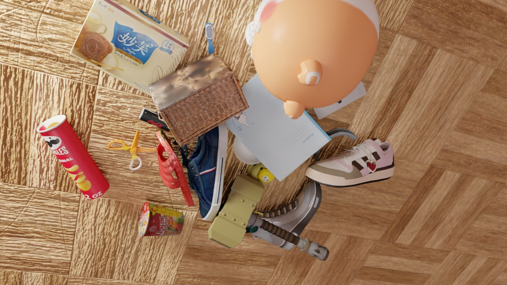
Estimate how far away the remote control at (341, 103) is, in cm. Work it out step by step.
Opposite edges: (315, 115), (364, 87)
True size parallel to the image plane: about 15.1 cm
Size in pixels = sqrt((364 - 315)^2 + (115 - 87)^2) = 56 px
Focal length: about 360 px
Distance from the camera = focal length * true size / size in pixels = 360 * 15.1 / 56 = 97.1 cm
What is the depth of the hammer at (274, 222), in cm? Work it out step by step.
Opposite edges: (208, 234), (328, 250)
True size parallel to the image plane: about 33.5 cm
Size in pixels = sqrt((328 - 208)^2 + (250 - 234)^2) = 121 px
Distance from the camera = focal length * true size / size in pixels = 360 * 33.5 / 121 = 99.7 cm
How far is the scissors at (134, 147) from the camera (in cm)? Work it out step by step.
Opposite edges: (110, 140), (140, 168)
True size parallel to the image plane: about 10.6 cm
Size in pixels = sqrt((140 - 110)^2 + (168 - 140)^2) = 41 px
Distance from the camera = focal length * true size / size in pixels = 360 * 10.6 / 41 = 93.1 cm
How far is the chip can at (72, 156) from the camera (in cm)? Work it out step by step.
Opposite edges: (48, 119), (102, 195)
True size parallel to the image plane: about 23.3 cm
Size in pixels = sqrt((102 - 48)^2 + (195 - 119)^2) = 93 px
Distance from the camera = focal length * true size / size in pixels = 360 * 23.3 / 93 = 90.2 cm
